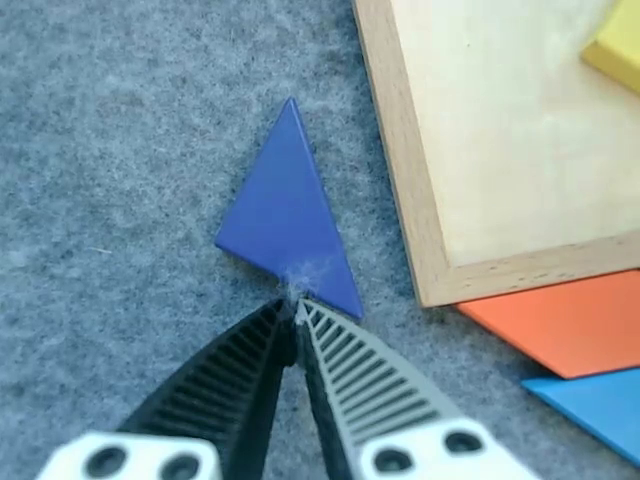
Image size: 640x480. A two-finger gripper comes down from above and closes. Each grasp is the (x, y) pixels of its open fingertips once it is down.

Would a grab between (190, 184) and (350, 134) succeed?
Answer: Yes

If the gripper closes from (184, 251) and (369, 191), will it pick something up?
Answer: Yes

